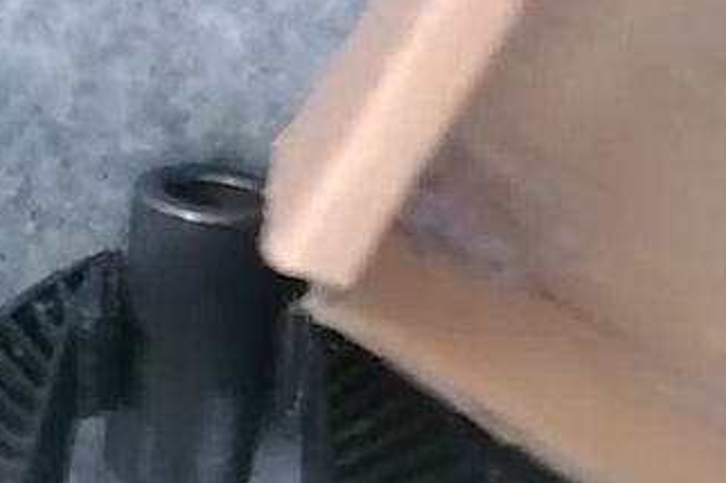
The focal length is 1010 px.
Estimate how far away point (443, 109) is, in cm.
8.8
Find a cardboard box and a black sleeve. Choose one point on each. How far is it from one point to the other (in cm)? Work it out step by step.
Cardboard box: at (607, 59), depth: about 13.4 cm
Black sleeve: at (190, 362), depth: about 12.4 cm
Gap in the image plane: about 6.6 cm
Depth gap = 13.4 - 12.4 = 1.0 cm
Distance = sqrt(gap in the image plane^2 + depth gap^2) = sqrt(6.6^2 + 1.0^2) = 6.7 cm
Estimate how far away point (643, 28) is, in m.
0.133
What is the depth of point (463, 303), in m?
0.123
